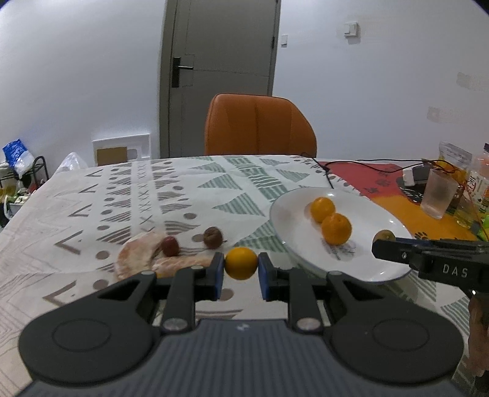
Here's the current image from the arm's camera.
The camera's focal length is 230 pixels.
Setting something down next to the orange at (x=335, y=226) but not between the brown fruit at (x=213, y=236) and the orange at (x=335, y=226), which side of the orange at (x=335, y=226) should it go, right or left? right
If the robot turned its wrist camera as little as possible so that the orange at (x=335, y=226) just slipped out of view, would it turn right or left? left
